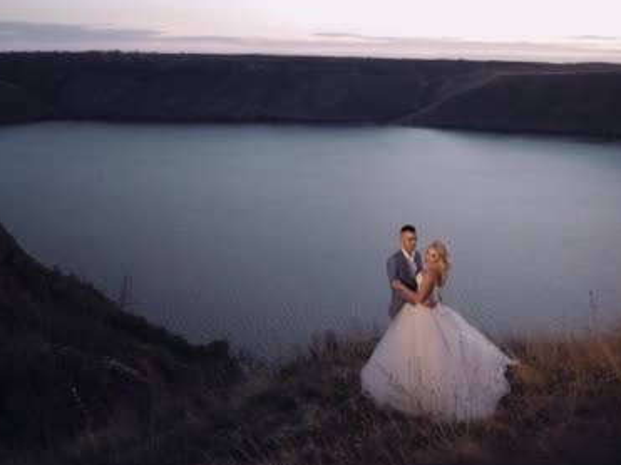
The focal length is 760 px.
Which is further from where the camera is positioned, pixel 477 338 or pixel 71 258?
pixel 71 258

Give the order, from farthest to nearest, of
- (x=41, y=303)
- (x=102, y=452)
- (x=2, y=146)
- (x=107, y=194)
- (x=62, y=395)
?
1. (x=2, y=146)
2. (x=107, y=194)
3. (x=41, y=303)
4. (x=62, y=395)
5. (x=102, y=452)

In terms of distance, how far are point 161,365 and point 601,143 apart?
68017 millimetres

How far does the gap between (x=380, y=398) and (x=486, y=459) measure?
1.75 meters

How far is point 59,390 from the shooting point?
834cm

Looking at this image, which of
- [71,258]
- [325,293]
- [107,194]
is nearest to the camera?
[325,293]

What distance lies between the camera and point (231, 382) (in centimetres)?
782

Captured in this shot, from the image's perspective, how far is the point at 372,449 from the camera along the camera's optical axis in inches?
167

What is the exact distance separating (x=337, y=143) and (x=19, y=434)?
6707 cm

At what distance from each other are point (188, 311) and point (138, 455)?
1830 centimetres

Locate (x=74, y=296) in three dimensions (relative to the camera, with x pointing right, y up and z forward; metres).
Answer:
(-5.21, -1.42, 16.93)

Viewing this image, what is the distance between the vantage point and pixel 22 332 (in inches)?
413

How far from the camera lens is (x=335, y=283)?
25727 millimetres

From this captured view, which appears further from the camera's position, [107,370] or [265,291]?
[265,291]

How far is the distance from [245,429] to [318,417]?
1.67 ft

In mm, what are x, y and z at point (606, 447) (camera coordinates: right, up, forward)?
(1243, -902, 3203)

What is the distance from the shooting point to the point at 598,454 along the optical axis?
3.15m

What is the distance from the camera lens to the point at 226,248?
102 feet

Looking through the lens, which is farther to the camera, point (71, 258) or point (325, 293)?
point (71, 258)

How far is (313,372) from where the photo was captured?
260 inches

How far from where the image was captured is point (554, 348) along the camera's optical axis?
5802 mm

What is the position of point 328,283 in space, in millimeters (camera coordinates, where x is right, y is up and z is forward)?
(622, -1719, 25730)

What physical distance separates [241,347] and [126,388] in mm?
9720
